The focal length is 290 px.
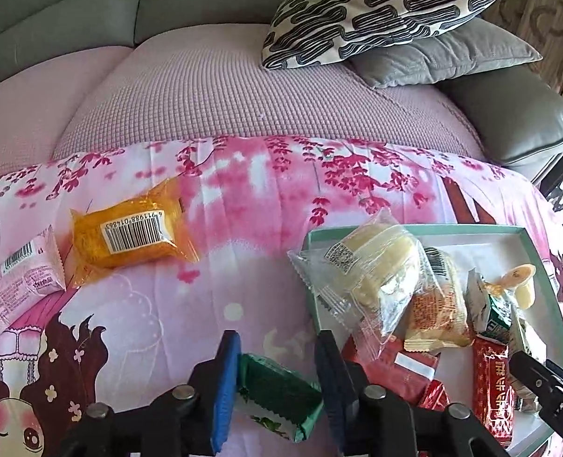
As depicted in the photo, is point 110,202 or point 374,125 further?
point 374,125

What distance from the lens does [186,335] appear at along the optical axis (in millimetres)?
182

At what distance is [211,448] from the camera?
0.057 metres

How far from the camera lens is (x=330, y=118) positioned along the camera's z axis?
1.179 feet

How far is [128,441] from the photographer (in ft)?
0.178

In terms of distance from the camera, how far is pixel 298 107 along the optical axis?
36.0cm

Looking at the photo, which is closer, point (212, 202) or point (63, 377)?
point (63, 377)

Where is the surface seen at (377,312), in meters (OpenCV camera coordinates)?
(0.055, 0.046, 0.152)

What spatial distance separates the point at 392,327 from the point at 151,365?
16.0 centimetres

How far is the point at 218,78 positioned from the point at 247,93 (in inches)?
2.55

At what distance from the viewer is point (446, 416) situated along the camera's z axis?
0.059 meters

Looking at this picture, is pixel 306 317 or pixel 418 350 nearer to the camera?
pixel 418 350

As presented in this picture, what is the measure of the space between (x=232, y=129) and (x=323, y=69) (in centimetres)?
21.0

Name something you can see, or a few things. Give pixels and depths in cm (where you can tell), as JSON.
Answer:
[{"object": "green snack packet", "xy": [279, 395], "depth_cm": 10.9}, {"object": "counter", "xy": [164, 318], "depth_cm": 18.7}, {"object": "tray", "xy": [542, 281]}]

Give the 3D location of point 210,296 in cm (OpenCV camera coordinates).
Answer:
(-5.3, 5.0, 20.2)

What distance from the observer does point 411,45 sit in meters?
0.376

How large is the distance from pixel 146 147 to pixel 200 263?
171mm

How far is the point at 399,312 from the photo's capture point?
6.16 inches
